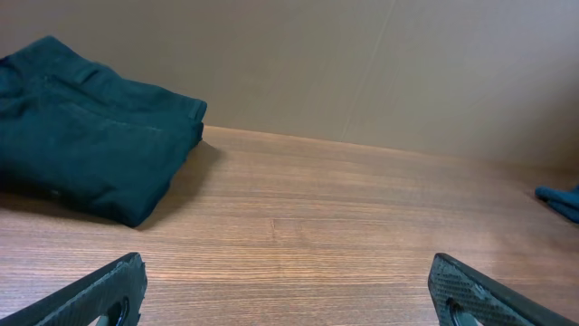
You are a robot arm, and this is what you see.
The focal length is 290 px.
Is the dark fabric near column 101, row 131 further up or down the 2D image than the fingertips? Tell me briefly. The dark fabric near column 101, row 131 is further up in the 2D image.
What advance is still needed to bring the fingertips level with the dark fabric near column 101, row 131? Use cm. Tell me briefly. It's 26.5 cm.
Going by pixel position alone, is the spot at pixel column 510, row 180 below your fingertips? No.
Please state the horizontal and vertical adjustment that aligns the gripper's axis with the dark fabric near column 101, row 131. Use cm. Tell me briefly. Go 23.0 cm left and 5.0 cm down.
